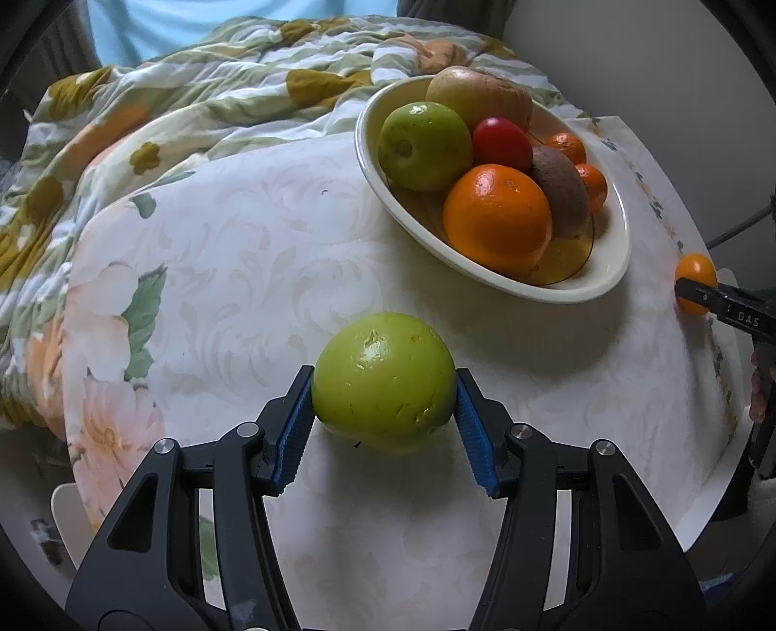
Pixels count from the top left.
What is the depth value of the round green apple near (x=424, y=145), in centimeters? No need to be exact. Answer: around 13 cm
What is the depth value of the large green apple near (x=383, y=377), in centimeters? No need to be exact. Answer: around 9 cm
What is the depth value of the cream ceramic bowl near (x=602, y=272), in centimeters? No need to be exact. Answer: around 15 cm
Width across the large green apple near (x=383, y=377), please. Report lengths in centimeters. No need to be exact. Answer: around 5 cm
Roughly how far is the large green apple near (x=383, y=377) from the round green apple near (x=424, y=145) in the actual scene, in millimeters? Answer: around 110 mm
